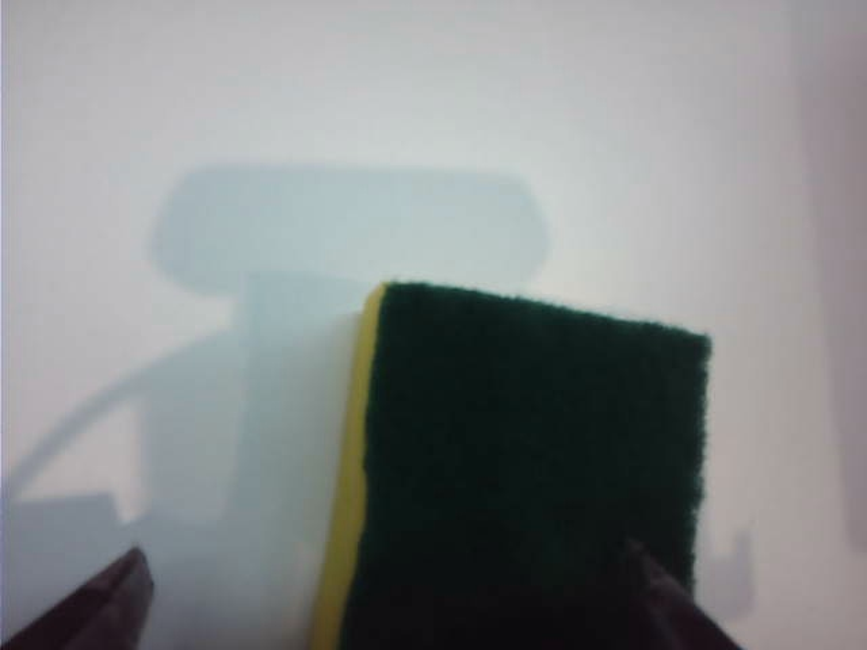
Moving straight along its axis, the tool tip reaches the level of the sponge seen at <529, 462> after two centimetres.
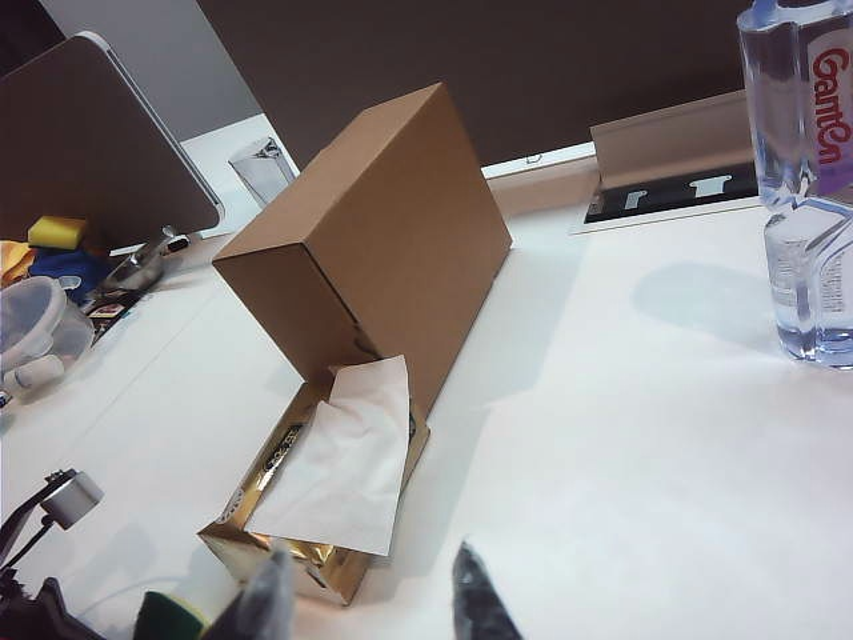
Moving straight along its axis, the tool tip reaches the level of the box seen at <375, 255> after thirty-two centimetres.
